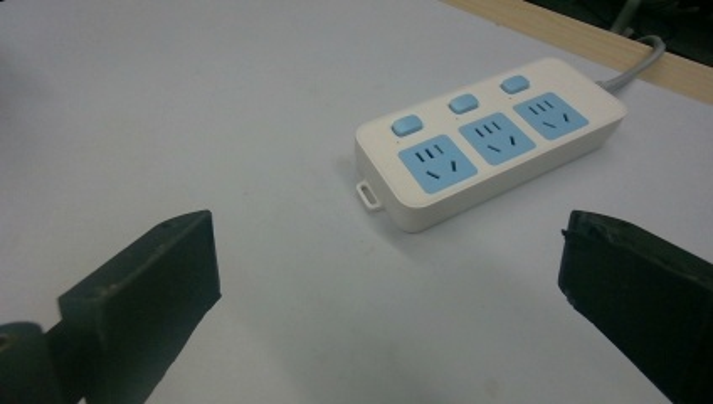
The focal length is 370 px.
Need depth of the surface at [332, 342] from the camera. 18.0cm.
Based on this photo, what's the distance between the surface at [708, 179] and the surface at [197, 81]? 37.1cm.
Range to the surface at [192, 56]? 32.0cm.
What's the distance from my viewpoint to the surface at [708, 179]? 23.0cm.
